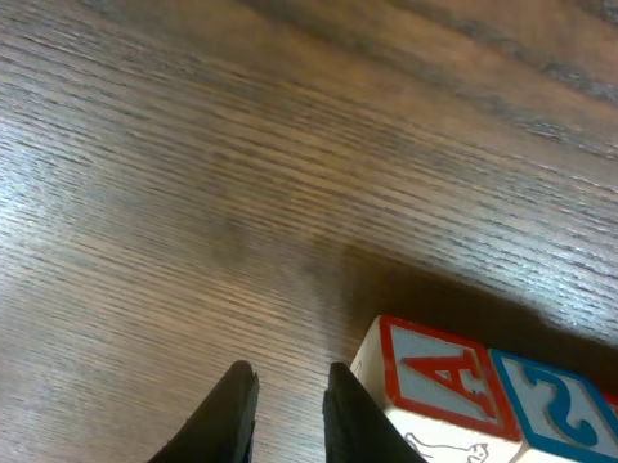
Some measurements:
* **the point at (94, 165) distance from viewpoint:** 97 mm
* **the point at (54, 335) vs the point at (209, 219) depth delta:** 22 mm
* **camera-to-point at (130, 156) distance:** 95 mm
* **the point at (303, 165) observed depth:** 93 mm
* **the point at (536, 279) depth estimate:** 101 mm
